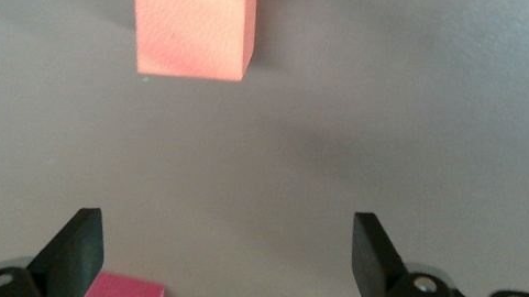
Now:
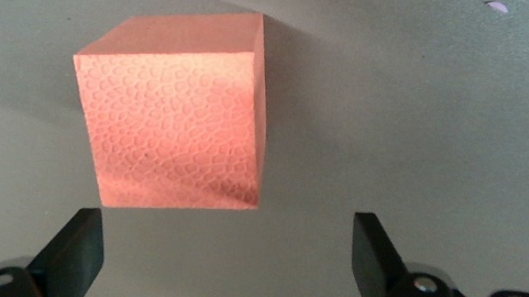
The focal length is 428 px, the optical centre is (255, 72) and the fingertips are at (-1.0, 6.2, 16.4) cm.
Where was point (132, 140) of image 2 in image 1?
[165, 24]
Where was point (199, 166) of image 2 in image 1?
[206, 46]
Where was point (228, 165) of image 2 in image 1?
[224, 47]
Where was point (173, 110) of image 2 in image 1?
[193, 6]
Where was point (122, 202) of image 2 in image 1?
[152, 69]
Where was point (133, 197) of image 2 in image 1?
[160, 65]
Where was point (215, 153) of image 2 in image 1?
[217, 37]
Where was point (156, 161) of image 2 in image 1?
[178, 40]
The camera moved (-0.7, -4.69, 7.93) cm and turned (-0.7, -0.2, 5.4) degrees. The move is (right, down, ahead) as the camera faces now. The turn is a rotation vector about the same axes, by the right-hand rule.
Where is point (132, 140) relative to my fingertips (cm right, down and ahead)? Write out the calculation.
Same point in image 1: (165, 24)
Lens distortion: small
With the camera's turn undone = (165, 24) rotated by (0.7, 0.2, -5.4) degrees = (162, 27)
Shift in y = 27 - 140 = -113 px
Pixels from centre = 27 - 72 = -45 px
Depth = (focal length × move down - pixels from centre × move ahead) / shift = (428 × (-4.69) - (-45) × 7.93) / (-113) = (-2007.32 - (-356.85)) / (-113) = -1650.47 / (-113) = 14.6 cm
Right of the camera = (x - centre x) × depth / focal length = (132 - 255) × 14.6 / 428 = -4.2 cm
Down from the camera = (y - centre y) × depth / focal length = (140 - 72) × 14.6 / 428 = 2.3 cm
Offset = (right, down, depth) - fingertips = (-4.2, 2.3, 14.6) - (-1.0, 6.2, 16.4) = (-3.2, -3.9, -1.8) cm
Is that point where the fingertips would close? no
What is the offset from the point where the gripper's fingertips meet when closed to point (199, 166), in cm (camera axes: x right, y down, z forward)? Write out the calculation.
Same point in image 1: (206, 46)
Lens distortion: small
With the camera's turn undone = (206, 46) rotated by (0.7, 0.2, -5.4) degrees = (205, 45)
Shift in y = 45 - 166 = -121 px
Pixels from centre = 45 - 72 = -27 px
Depth = (focal length × move down - pixels from centre × move ahead) / shift = (428 × (-4.69) - (-27) × 7.93) / (-121) = (-2007.32 - (-214.11)) / (-121) = -1793.21 / (-121) = 14.8 cm
Right of the camera = (x - centre x) × depth / focal length = (199 - 255) × 14.8 / 428 = -1.9 cm
Down from the camera = (y - centre y) × depth / focal length = (166 - 72) × 14.8 / 428 = 3.3 cm
Offset = (right, down, depth) - fingertips = (-1.9, 3.3, 14.8) - (-1.0, 6.2, 16.4) = (-0.9, -2.9, -1.6) cm
Is that point where the fingertips would close? no
